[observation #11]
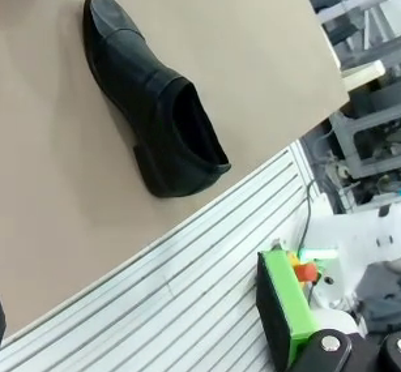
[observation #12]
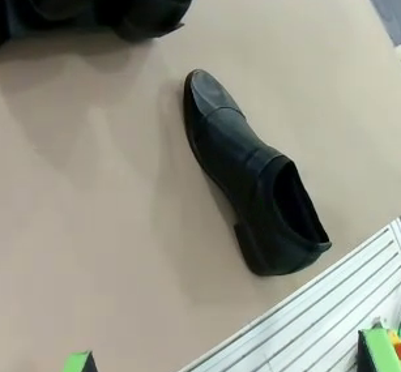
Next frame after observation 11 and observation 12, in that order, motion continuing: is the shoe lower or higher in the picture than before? lower
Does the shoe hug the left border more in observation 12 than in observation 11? no
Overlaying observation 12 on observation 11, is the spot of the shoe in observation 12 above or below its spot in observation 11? below
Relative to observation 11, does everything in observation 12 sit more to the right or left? right
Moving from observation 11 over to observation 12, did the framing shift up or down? up
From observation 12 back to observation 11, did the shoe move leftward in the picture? yes
